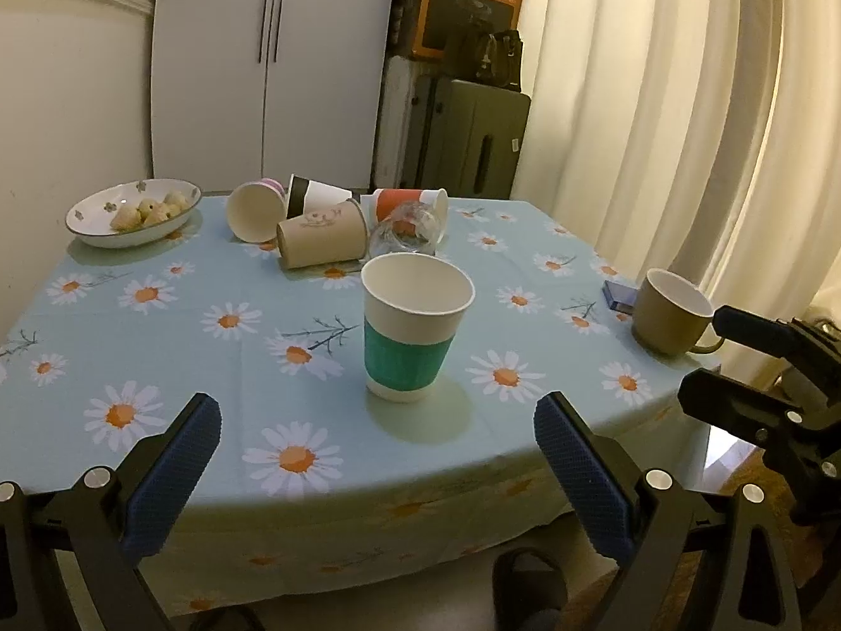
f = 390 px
Hauling the brown paper cup at 333,234 over to the tan mug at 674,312, which side of the brown paper cup at 333,234 is the leading side, left or right?
Answer:
right
To swap the places of the tan mug and the teal cup at 417,297, which way in the image must the teal cup at 417,297 move, right or left?
Answer:
right
